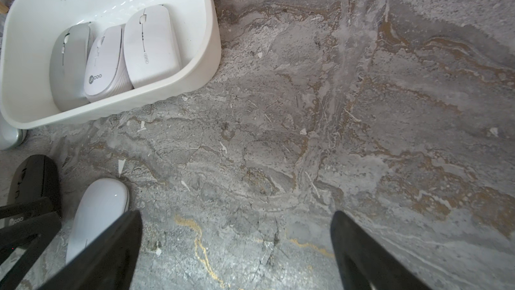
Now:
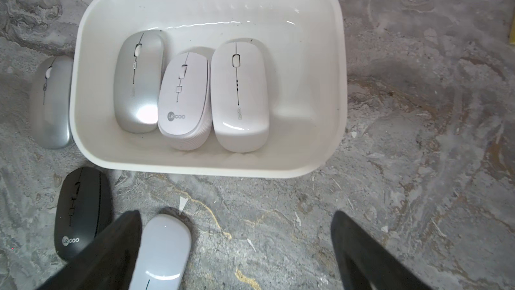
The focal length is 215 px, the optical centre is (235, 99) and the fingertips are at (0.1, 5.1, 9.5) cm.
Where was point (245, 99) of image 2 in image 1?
[150, 46]
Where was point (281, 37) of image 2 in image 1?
out of view
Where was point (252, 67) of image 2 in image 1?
[156, 20]
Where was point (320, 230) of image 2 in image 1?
[245, 151]
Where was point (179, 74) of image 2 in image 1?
[97, 45]
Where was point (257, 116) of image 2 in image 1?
[164, 58]
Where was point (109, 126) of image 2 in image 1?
[46, 107]
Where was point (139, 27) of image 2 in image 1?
[70, 23]
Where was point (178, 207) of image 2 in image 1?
[118, 170]
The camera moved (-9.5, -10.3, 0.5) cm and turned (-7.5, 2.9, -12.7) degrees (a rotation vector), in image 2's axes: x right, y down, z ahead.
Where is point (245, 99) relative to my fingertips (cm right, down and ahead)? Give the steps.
Match in image 1: (150, 46)
Lens distortion: small
Corrected for the turn = (150, 46) rotated by (7.5, -2.9, 12.7) degrees = (151, -7)
Shift in y = -7 − 99 = -106 px
Pixels from centre = -7 − 99 = -106 px
Depth = (focal length × move down − pixels from centre × move ahead) ÷ shift = (215 × (-10.3) − (-106) × 0.5) ÷ (-106) = (-2214.5 − (-53)) ÷ (-106) = -2161.5 ÷ (-106) = 20.4 cm
Right of the camera = (x − centre x) × depth ÷ focal length = (245 − 235) × 20.4 ÷ 215 = 0.9 cm
Down from the camera = (y − centre y) × depth ÷ focal length = (99 − 99) × 20.4 ÷ 215 = 0.0 cm
From the fingertips = (right, down, depth) − fingertips = (0.9, 0.0, 20.4) − (0.1, 5.1, 9.5) = (0.8, -5.1, 10.9) cm
Between the fingers? no
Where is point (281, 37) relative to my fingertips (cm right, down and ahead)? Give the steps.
Match in image 1: out of view, so can't triangulate
Estimated depth ≈ 24.1 cm
Right of the camera ≈ 5.2 cm
Down from the camera ≈ -6.4 cm
From the fingertips = (right, down, depth) − fingertips = (5.2, -6.4, 24.1) − (0.1, 5.1, 9.5) = (5.1, -11.5, 14.6) cm
Between the fingers? no
